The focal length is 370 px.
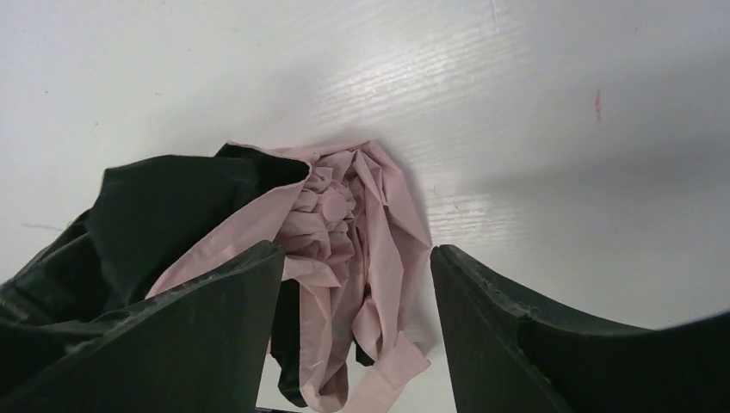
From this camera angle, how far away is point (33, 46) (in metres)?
0.35

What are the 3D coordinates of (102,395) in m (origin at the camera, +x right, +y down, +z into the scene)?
(-0.037, 0.027, 0.052)

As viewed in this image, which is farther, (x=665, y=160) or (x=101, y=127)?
(x=101, y=127)

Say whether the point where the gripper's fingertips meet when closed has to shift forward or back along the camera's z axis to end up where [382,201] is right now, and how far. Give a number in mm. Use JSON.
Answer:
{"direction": "forward", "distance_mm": 69}

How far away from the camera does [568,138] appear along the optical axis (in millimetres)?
192

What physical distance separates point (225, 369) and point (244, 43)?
228 mm

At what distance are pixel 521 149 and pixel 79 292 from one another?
0.778ft

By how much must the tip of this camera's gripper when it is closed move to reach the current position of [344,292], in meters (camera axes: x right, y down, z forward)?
(-0.007, 0.030, 0.058)

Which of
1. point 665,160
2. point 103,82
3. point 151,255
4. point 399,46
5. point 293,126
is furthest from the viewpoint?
point 103,82

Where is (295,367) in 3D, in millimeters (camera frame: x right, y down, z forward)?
(-35, 86, 195)

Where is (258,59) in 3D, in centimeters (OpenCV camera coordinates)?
(-7.1, -10.0, 25.4)

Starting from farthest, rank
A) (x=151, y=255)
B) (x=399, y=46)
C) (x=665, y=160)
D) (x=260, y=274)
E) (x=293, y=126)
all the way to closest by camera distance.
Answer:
1. (x=293, y=126)
2. (x=399, y=46)
3. (x=665, y=160)
4. (x=151, y=255)
5. (x=260, y=274)

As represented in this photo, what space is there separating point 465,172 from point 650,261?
106mm

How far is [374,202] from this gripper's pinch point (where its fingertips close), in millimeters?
69

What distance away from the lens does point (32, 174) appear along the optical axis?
1.333 ft

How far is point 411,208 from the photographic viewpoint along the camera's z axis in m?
0.23

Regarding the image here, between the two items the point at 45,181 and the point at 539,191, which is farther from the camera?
the point at 45,181

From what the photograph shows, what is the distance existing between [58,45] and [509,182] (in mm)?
400

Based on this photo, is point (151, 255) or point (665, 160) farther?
point (665, 160)

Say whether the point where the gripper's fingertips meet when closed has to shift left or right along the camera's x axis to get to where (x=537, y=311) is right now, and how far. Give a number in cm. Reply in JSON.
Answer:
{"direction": "right", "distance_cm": 4.0}

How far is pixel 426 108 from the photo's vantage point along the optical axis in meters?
0.22

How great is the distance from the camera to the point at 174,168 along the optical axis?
16.6 centimetres

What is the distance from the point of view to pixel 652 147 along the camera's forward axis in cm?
17.9

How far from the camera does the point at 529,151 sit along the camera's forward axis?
0.20 metres

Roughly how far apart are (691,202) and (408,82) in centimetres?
15.6

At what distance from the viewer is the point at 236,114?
10.78 inches

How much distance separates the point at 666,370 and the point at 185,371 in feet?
0.24
